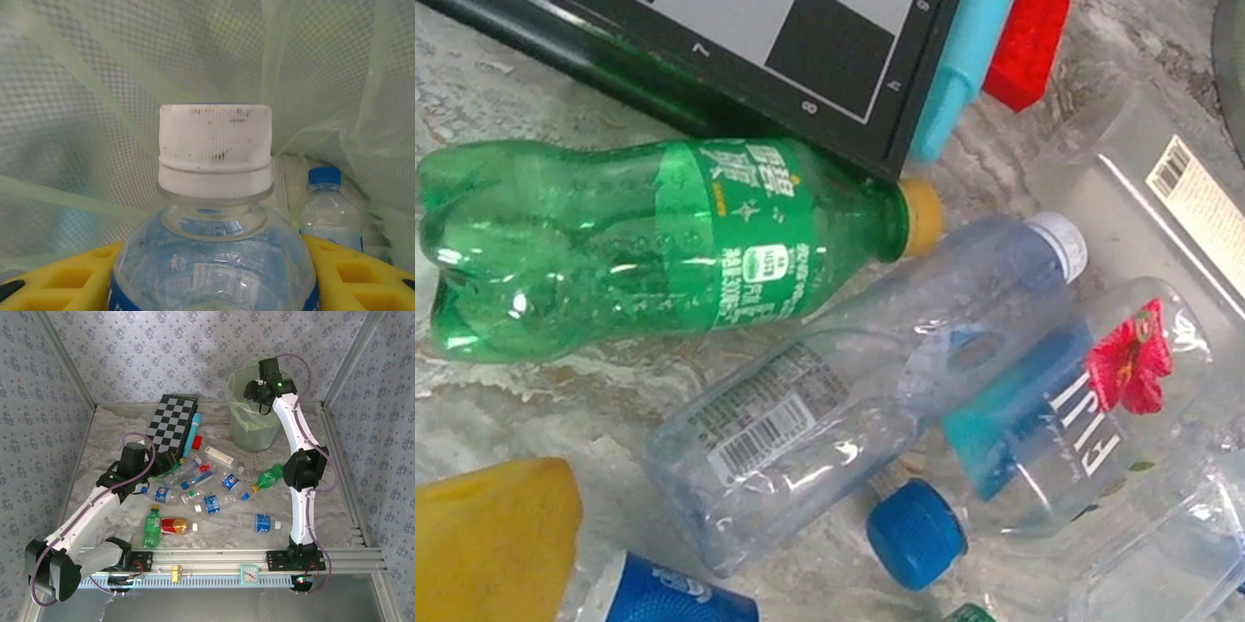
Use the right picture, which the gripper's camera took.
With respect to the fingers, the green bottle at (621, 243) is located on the left.
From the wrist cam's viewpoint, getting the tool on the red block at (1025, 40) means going up.
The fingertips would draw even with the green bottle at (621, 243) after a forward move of 0.093 m.
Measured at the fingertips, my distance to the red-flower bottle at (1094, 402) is 0.180 m.
